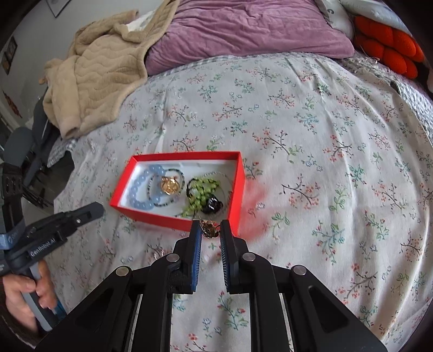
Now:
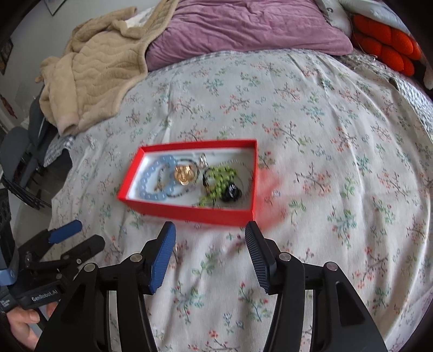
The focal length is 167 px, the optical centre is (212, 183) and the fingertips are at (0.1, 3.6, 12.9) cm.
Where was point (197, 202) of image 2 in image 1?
[181, 212]
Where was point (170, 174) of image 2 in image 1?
[158, 184]
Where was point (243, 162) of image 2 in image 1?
[225, 173]
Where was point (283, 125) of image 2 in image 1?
[274, 133]
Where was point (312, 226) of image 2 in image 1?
[294, 241]
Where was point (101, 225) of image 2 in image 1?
[97, 228]
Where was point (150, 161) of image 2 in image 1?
[141, 170]
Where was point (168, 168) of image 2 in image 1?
[157, 178]
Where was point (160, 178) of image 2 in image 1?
[149, 187]
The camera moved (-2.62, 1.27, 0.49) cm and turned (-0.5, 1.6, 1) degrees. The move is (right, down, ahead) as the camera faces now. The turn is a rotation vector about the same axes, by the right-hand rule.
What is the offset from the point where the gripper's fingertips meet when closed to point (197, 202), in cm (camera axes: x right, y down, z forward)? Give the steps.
In image 1: (181, 212)
Lens distortion: too large to triangulate
Depth ≈ 19.4 cm
Right of the camera = (x - centre x) * depth / focal length = (197 - 212) * 19.4 / 167 = -1.7 cm
Down from the camera = (y - centre y) * depth / focal length = (202 - 183) * 19.4 / 167 = 2.2 cm
From the fingertips = (right, down, depth) - fingertips = (-1.7, 2.2, 19.4) - (0.1, 3.6, 12.9) = (-1.8, -1.4, 6.5) cm
Between the fingers? no
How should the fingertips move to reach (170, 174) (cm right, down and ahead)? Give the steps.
In image 1: (158, 184)
Lens distortion: too large to triangulate
Depth ≈ 21.9 cm
Right of the camera = (x - centre x) * depth / focal length = (170 - 212) * 21.9 / 167 = -5.5 cm
Down from the camera = (y - centre y) * depth / focal length = (174 - 183) * 21.9 / 167 = -1.2 cm
From the fingertips = (right, down, depth) - fingertips = (-5.5, -1.2, 21.9) - (0.1, 3.6, 12.9) = (-5.6, -4.8, 9.0) cm
Between the fingers? no
